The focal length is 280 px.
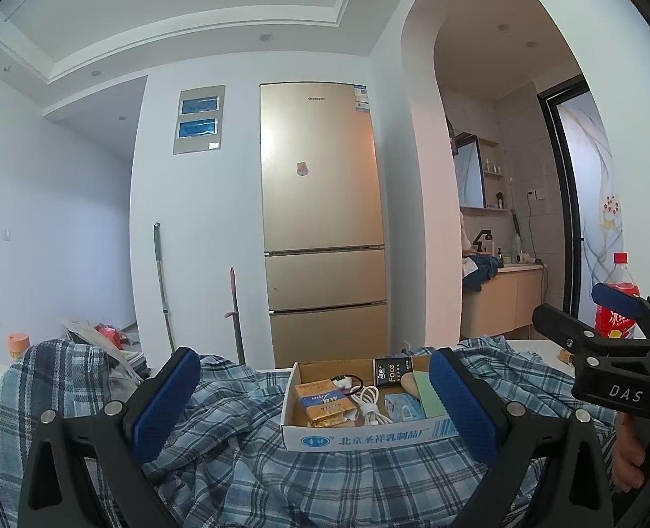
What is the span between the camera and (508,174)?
187.9 centimetres

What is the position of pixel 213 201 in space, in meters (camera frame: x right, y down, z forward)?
(-0.671, -0.381, 1.548)

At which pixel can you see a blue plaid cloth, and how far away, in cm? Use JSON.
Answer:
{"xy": [298, 482], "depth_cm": 21.0}

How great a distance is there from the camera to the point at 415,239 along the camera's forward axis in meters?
1.425

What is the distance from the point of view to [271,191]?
111.0cm

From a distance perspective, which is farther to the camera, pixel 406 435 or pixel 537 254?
pixel 537 254

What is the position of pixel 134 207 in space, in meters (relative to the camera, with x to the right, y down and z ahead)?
(-1.231, -0.377, 1.451)

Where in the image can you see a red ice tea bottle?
(616, 312)

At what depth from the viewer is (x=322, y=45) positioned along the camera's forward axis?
154.3 centimetres

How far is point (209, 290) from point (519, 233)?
2.353 metres

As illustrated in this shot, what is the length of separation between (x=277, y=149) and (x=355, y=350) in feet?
3.121

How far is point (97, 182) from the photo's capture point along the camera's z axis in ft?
7.697

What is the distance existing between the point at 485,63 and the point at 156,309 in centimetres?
285.9

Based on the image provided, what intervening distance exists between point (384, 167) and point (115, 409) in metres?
1.855

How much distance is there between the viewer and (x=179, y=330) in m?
1.537

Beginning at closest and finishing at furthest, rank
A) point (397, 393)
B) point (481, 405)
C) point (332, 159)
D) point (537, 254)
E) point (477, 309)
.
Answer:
point (481, 405) < point (397, 393) < point (332, 159) < point (477, 309) < point (537, 254)

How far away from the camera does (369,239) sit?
1.190 metres

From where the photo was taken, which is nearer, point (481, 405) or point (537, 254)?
point (481, 405)

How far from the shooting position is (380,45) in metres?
1.449

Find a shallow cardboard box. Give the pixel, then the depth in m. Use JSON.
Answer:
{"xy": [360, 440], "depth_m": 0.257}

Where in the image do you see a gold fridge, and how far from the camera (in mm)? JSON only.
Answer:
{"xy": [320, 218], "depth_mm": 1149}
